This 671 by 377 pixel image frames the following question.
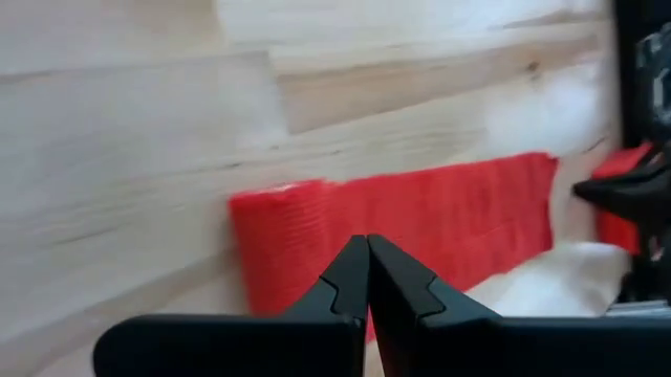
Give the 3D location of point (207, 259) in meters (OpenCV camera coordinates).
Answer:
(-0.059, 0.031, 0.153)

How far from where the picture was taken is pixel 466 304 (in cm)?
6.3

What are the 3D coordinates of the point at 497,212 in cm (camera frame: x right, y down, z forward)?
(13.1, 1.7, 27.7)

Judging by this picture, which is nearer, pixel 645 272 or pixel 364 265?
pixel 364 265

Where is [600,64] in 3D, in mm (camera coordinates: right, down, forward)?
(311, -151, 398)

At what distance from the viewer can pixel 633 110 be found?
43.1cm

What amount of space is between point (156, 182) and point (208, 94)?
0.04 meters

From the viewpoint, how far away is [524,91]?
0.30 metres

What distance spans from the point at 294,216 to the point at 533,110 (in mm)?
264

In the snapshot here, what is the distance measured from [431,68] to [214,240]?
6.98 inches

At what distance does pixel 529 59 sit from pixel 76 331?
370mm

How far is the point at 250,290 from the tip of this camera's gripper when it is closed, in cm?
8.1

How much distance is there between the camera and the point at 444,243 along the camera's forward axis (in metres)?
0.24

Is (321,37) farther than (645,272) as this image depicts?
No

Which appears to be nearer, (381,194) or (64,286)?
(64,286)

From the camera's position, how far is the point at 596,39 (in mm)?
390

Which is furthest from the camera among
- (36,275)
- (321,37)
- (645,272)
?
(645,272)

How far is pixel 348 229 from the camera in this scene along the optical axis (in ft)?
0.62

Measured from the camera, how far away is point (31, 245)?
120mm

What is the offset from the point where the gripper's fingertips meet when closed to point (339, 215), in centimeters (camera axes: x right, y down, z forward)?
(-0.9, -0.6, 7.6)

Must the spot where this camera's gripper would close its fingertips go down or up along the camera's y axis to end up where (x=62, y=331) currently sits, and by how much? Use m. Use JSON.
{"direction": "down", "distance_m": 0.033}

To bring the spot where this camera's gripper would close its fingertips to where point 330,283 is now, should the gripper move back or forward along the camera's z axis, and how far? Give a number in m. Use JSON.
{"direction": "back", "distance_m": 0.039}

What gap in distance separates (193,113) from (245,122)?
0.02 metres

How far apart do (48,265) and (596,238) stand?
1.653ft

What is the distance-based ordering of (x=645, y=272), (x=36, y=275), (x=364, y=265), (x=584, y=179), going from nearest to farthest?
(x=364, y=265) → (x=36, y=275) → (x=584, y=179) → (x=645, y=272)

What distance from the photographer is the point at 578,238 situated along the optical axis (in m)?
0.38

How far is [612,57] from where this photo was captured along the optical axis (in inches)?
16.53
